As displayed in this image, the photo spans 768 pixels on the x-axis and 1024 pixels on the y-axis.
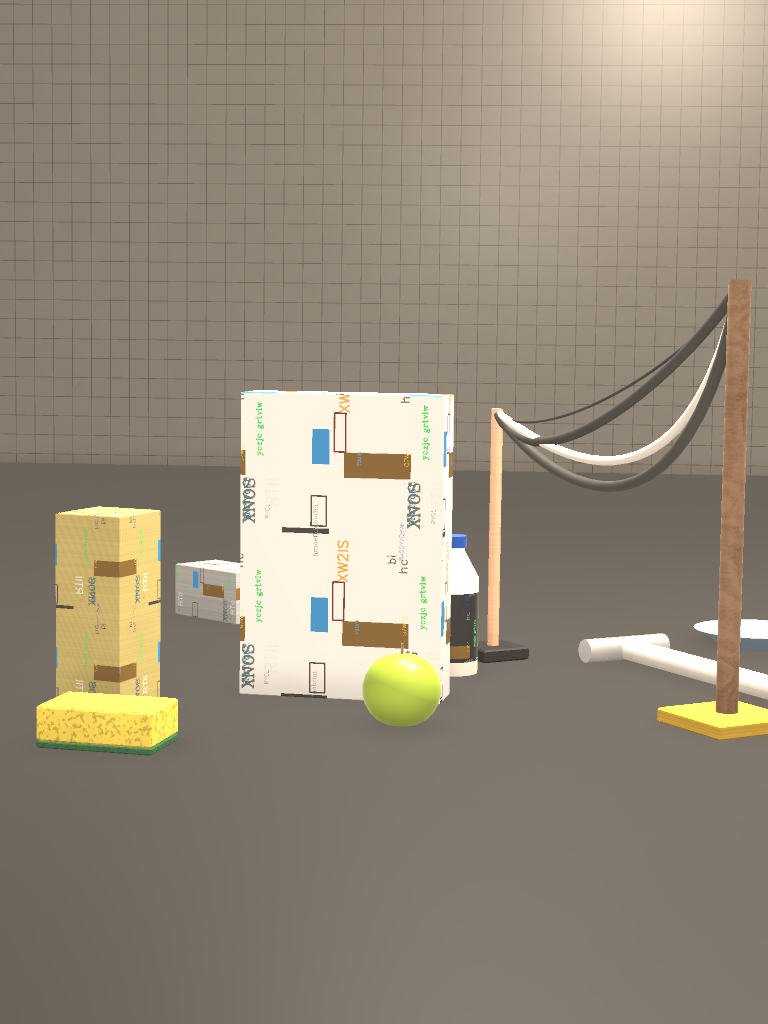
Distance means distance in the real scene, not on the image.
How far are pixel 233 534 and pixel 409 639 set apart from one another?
1.548 m

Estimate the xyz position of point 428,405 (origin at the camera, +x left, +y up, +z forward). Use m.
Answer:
(-0.045, 0.107, 1.908)

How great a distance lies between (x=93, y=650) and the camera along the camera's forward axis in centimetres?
178.4

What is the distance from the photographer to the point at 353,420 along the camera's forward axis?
1.926 metres

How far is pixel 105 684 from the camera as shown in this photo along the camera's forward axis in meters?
1.782

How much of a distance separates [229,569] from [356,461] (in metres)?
0.565

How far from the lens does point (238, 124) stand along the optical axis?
4.972m

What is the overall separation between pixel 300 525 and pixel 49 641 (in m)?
0.484

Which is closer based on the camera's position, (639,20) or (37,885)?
(37,885)

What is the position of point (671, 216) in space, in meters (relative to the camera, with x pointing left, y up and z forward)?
(-0.744, 0.765, 4.915)

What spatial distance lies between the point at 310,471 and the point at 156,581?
0.211m

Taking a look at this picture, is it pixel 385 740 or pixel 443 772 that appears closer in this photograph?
pixel 443 772

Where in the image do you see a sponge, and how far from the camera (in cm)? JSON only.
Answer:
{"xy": [107, 723], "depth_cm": 170.0}

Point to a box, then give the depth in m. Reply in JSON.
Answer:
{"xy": [108, 601], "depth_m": 1.773}

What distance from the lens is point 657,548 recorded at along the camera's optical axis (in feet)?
10.877

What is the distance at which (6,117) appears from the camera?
5.015 meters

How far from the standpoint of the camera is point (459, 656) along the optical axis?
2.089 m

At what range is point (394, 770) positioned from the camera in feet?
5.410
